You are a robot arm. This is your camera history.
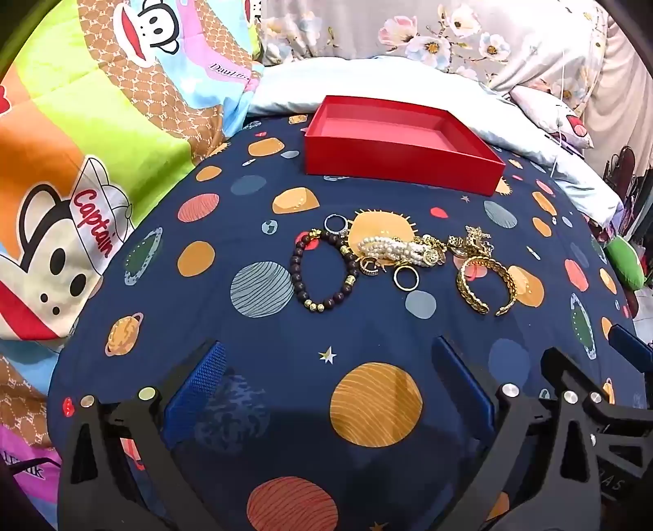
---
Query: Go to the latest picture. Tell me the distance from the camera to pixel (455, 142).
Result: around 13.9 inches
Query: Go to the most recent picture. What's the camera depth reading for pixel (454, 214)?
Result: around 9.3 inches
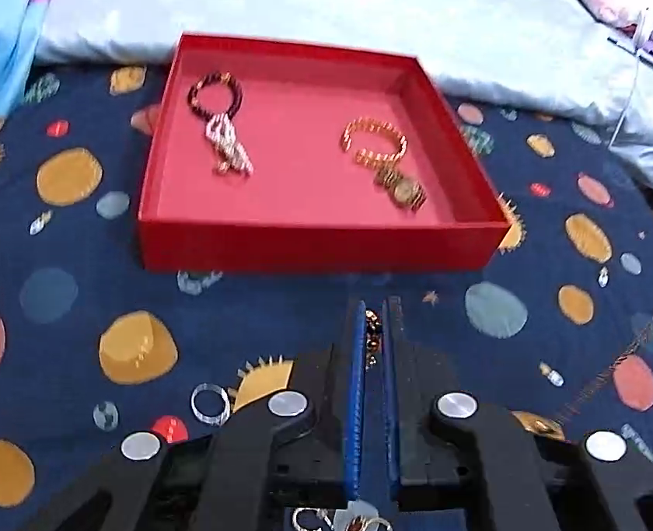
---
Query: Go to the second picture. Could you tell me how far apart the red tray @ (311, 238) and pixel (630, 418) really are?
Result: around 10.1 inches
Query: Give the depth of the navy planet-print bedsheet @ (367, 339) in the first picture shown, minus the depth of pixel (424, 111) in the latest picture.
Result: -10.9 inches
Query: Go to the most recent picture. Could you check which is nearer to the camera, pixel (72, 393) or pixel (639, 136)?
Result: pixel (72, 393)
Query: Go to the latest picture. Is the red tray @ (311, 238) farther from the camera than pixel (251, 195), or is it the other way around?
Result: pixel (251, 195)
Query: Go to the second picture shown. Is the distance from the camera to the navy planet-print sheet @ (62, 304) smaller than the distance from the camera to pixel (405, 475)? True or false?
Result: false
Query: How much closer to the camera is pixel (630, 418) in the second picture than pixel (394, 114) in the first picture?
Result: 4.7 inches
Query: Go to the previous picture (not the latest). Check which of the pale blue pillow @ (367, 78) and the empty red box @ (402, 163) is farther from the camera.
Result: the pale blue pillow
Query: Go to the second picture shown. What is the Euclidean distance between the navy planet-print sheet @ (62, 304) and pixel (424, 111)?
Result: around 13.8 inches
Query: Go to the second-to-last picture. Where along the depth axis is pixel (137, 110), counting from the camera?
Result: around 9.1 inches
